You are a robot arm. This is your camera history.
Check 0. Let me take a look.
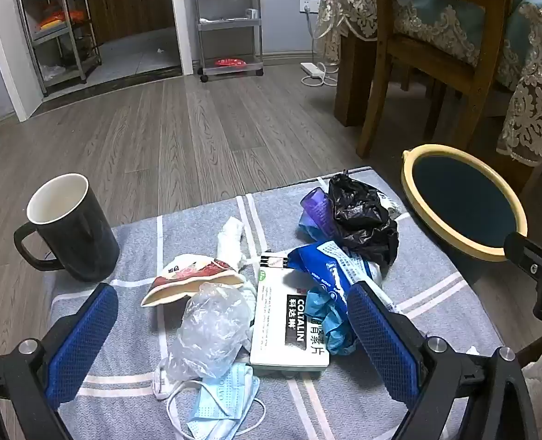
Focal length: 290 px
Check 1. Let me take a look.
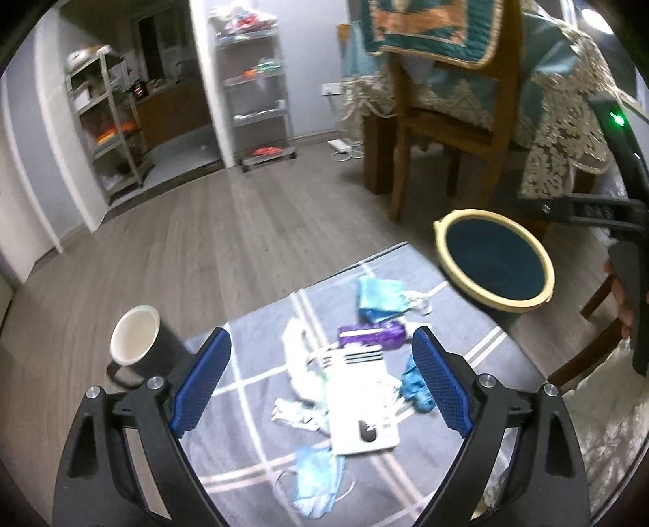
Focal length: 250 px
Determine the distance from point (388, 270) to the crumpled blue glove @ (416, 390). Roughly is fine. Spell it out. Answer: Twenty-one centimetres
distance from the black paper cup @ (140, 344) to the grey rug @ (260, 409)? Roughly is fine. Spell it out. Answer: Eighteen centimetres
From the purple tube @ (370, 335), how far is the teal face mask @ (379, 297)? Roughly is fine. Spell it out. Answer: Six centimetres
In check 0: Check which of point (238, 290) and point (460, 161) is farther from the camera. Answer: Point (460, 161)
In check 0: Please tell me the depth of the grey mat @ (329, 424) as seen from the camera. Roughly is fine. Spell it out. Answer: Twenty-one centimetres
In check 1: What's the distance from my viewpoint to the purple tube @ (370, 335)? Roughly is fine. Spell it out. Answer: Thirty-one centimetres
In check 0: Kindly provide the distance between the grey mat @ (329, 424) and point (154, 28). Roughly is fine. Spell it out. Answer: Three hundred fifty centimetres
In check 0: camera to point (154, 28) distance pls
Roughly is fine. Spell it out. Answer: Two hundred forty-seven centimetres
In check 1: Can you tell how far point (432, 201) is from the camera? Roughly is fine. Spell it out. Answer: Ninety-seven centimetres
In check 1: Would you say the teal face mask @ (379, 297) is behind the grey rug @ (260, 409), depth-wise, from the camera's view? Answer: Yes
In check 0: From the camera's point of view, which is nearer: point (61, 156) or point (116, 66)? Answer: Point (61, 156)
